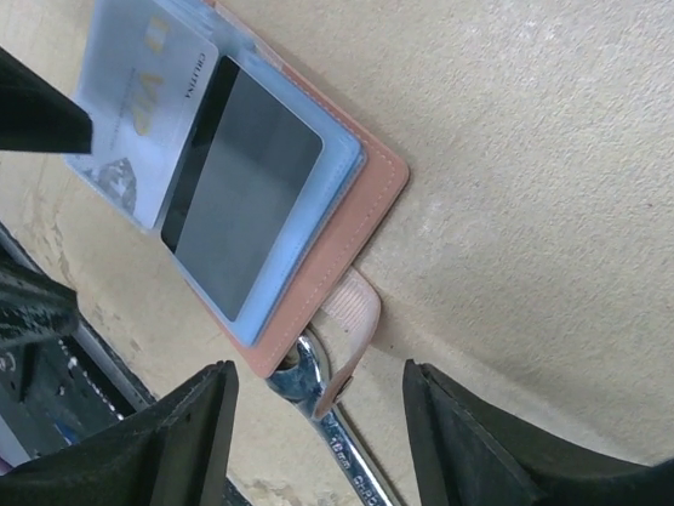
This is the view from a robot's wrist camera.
range to the surface at (420, 328):
172 millimeters.
the surface at (203, 118) range from camera:
192 millimeters.
depth at the surface at (650, 197):
127 millimeters.
camera range to the surface at (120, 192):
227 millimeters.
the surface at (187, 254) depth value:
215 millimeters.
depth to the surface at (135, 204):
224 millimeters.
